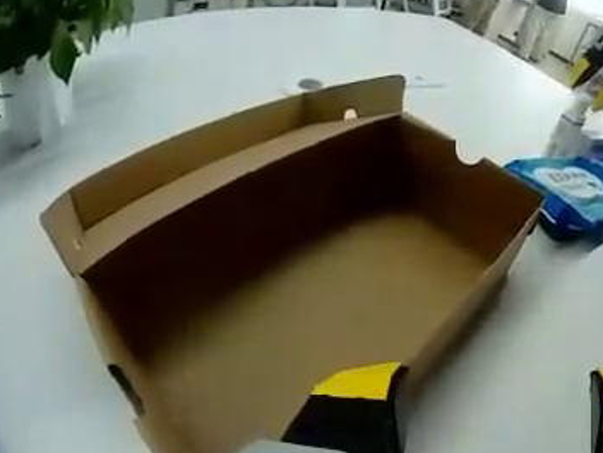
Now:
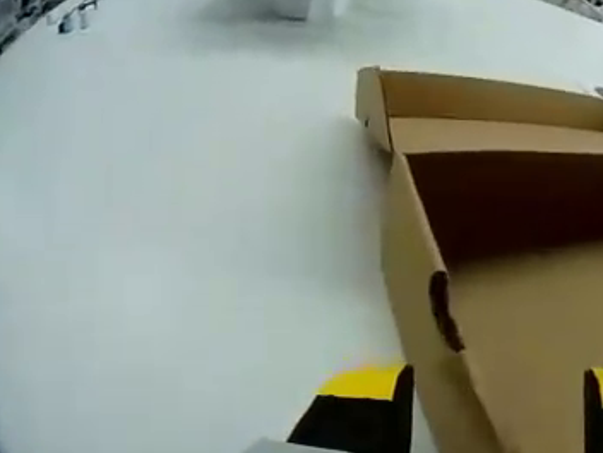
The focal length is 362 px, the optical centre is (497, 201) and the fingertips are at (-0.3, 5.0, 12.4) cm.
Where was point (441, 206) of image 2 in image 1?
[134, 292]
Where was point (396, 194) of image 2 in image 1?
[88, 309]
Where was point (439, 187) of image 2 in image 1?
[131, 275]
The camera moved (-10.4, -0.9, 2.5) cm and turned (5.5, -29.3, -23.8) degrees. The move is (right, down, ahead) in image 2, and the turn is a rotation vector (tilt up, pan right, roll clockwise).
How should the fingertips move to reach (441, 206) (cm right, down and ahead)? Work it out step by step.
Match in image 1: (134, 292)
Lens distortion: too large to triangulate
Depth ≈ 17.9 cm
Right of the camera = (x − centre x) × depth / focal length = (441 − 497) × 17.9 / 362 = -2.8 cm
Down from the camera = (y − centre y) × depth / focal length = (206 − 201) × 17.9 / 362 = 0.2 cm
From the fingertips = (right, down, depth) − fingertips = (-2.8, 0.2, 17.9) − (-0.3, 5.0, 12.4) = (-2.5, -4.8, 5.5) cm
Between the fingers? no
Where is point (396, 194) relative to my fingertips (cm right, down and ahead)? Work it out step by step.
Match in image 1: (88, 309)
Lens distortion: too large to triangulate
Depth ≈ 14.6 cm
Right of the camera = (x − centre x) × depth / focal length = (396 − 497) × 14.6 / 362 = -4.1 cm
Down from the camera = (y − centre y) × depth / focal length = (194 − 201) × 14.6 / 362 = -0.3 cm
From the fingertips = (right, down, depth) − fingertips = (-4.1, -0.3, 14.6) − (-0.3, 5.0, 12.4) = (-3.8, -5.3, 2.2) cm
Between the fingers? no
